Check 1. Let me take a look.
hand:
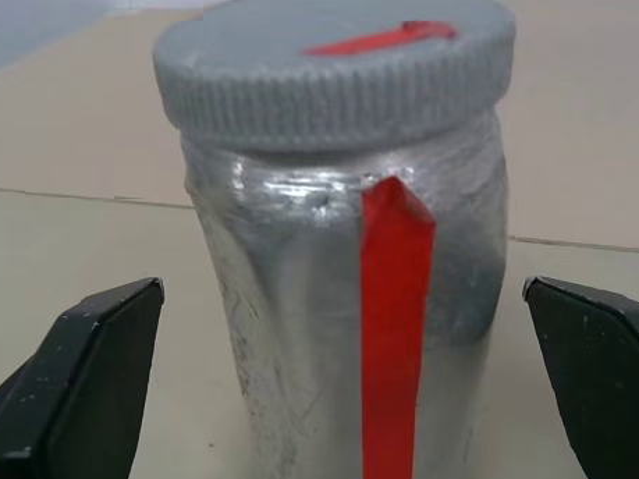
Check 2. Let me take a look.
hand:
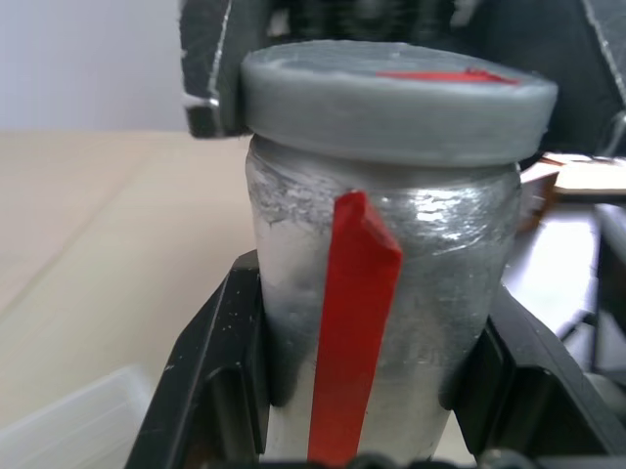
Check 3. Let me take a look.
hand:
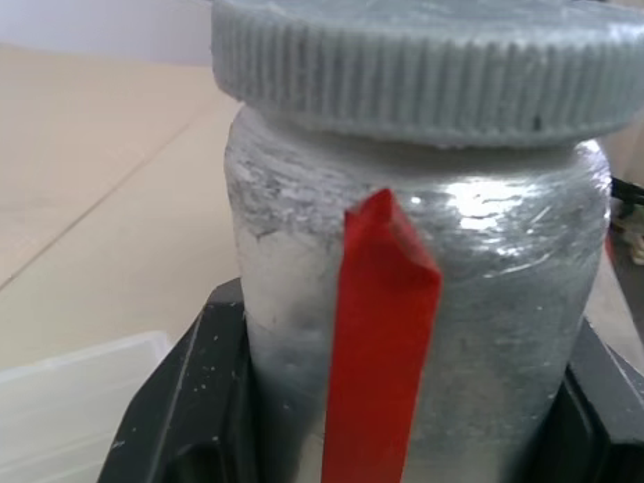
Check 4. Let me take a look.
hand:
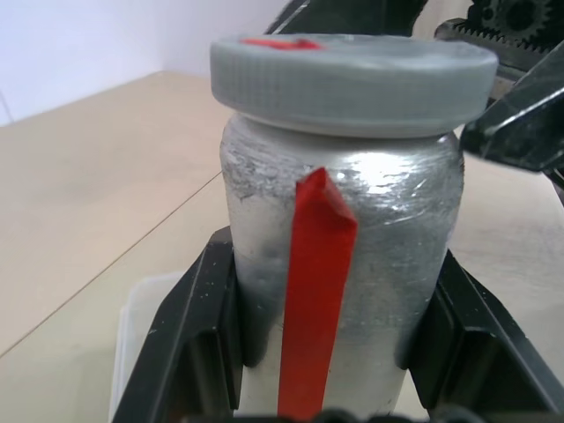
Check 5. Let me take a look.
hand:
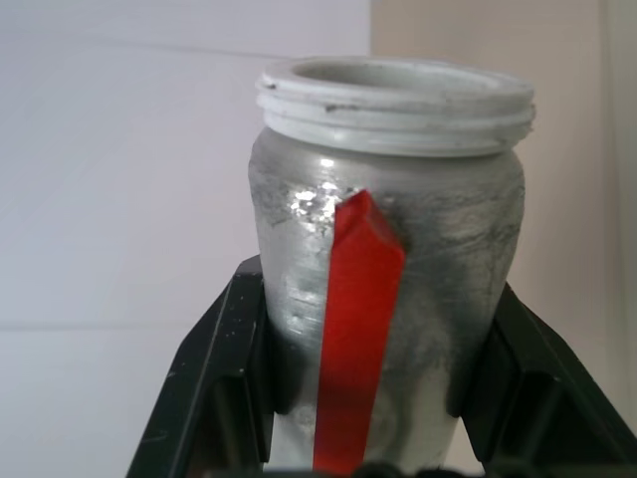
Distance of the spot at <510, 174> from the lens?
2.3 inches
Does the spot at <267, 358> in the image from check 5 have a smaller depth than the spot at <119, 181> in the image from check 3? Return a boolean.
true
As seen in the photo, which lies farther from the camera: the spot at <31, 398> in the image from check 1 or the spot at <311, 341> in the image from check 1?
the spot at <311, 341> in the image from check 1
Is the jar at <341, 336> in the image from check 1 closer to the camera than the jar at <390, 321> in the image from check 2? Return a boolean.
false
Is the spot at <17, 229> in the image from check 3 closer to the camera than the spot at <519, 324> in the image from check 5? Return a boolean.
false
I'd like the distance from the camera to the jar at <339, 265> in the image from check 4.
2.2 inches
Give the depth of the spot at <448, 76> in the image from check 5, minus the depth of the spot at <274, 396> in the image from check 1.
-1.0 inches
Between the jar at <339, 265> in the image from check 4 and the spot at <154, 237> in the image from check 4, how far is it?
12.0 inches
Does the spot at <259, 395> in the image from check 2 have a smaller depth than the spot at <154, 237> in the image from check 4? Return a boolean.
true
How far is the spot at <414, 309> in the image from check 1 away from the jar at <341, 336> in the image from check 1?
0.4 inches
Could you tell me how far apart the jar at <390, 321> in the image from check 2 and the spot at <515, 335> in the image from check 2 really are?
0.9 inches
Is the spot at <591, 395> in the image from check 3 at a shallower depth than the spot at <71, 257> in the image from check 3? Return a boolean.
true
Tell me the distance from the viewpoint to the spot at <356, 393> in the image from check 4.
2.8 inches
